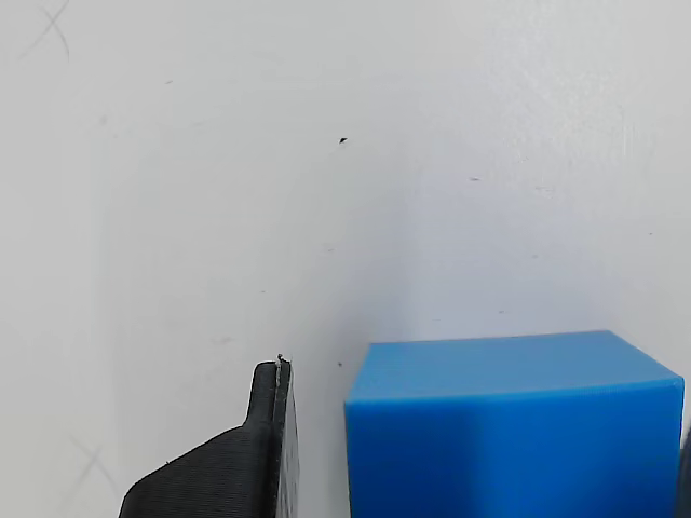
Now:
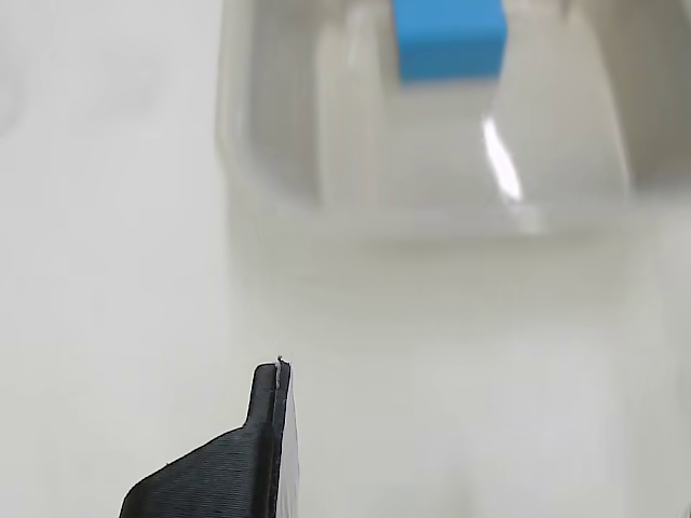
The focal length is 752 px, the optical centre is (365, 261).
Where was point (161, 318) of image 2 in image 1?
out of view
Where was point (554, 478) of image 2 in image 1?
out of view
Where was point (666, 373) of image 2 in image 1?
out of view
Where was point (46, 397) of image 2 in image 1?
out of view
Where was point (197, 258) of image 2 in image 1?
out of view
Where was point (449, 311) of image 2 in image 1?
out of view
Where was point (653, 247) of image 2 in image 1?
out of view
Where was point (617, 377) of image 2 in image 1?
out of view
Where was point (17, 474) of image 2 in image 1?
out of view
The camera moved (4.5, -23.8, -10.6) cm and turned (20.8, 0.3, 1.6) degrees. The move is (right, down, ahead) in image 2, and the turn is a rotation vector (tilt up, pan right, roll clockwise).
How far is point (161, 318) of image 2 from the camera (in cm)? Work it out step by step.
Match in image 1: out of view, so can't triangulate
Depth by eye ~ 32.3 cm
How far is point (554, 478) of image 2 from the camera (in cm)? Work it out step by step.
Match in image 1: out of view, so can't triangulate
Depth by eye ~ 29.1 cm
